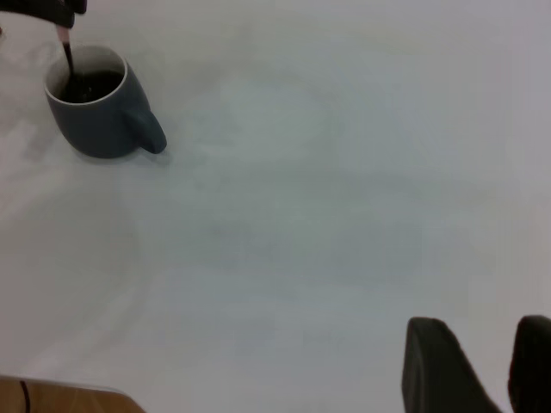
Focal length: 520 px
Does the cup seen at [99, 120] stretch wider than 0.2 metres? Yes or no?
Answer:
no
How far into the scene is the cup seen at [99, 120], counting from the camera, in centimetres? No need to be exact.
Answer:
52 centimetres
